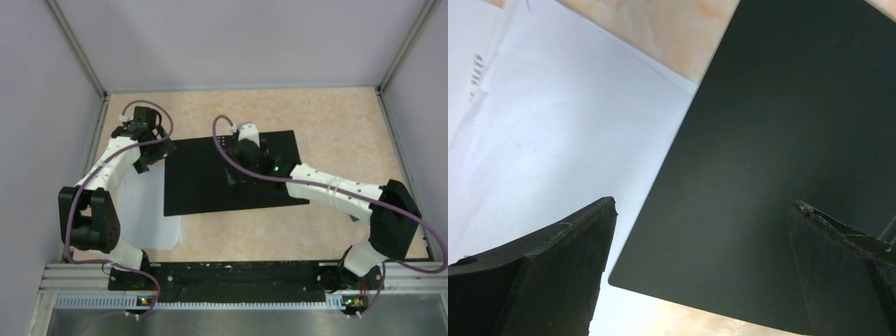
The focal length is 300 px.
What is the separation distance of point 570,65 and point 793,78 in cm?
16.4

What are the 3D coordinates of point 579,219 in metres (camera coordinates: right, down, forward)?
(-0.035, 0.019, 0.118)

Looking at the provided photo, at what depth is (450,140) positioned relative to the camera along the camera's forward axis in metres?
0.231

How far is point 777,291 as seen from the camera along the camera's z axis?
12.32 inches

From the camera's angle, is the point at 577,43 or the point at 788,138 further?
the point at 788,138

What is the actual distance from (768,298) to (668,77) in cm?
25.1

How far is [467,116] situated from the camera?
0.739ft

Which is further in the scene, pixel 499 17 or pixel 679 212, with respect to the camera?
pixel 679 212

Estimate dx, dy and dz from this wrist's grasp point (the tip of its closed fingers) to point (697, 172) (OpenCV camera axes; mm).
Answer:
(8, -16, 104)

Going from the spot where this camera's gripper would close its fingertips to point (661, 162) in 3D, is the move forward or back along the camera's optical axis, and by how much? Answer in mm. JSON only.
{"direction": "forward", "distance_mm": 98}

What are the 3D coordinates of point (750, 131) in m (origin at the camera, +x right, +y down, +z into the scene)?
(0.064, -0.030, 0.240)

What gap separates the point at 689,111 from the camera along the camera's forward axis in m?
0.232

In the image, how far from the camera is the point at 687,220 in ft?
0.885

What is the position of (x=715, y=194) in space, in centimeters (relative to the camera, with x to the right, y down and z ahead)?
(3.9, 2.3, 26.1)

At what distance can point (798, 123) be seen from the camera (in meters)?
0.239

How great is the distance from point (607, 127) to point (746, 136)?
10.9cm

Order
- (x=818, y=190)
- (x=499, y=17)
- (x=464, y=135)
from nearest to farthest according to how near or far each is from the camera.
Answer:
(x=499, y=17), (x=464, y=135), (x=818, y=190)

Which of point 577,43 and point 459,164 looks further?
point 459,164

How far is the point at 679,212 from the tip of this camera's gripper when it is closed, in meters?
0.119

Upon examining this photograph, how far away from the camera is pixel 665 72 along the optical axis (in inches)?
8.64

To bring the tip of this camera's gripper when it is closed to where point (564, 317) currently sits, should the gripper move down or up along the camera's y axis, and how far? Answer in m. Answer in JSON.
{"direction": "down", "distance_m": 0.029}

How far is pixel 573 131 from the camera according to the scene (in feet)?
0.765

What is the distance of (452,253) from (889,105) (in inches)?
15.29

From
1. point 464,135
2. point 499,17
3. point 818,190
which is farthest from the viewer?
point 818,190

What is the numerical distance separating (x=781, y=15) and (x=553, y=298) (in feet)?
0.716

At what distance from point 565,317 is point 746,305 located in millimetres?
265

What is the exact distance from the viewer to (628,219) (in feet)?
0.874
